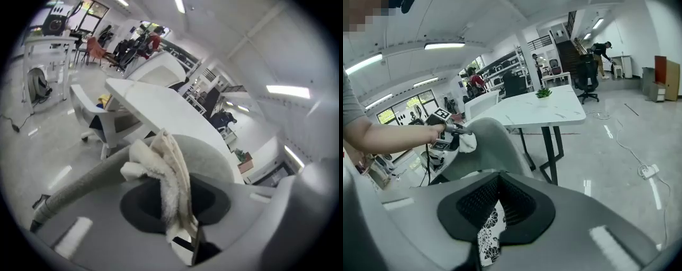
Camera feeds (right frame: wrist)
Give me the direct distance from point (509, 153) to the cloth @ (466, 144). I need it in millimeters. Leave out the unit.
176
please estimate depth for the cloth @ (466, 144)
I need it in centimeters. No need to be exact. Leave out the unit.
36
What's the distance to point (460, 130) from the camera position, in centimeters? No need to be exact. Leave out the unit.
36
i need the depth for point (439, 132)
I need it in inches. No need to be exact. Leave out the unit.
11
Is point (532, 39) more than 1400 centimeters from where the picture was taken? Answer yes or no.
No
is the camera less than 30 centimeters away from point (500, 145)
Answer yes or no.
No
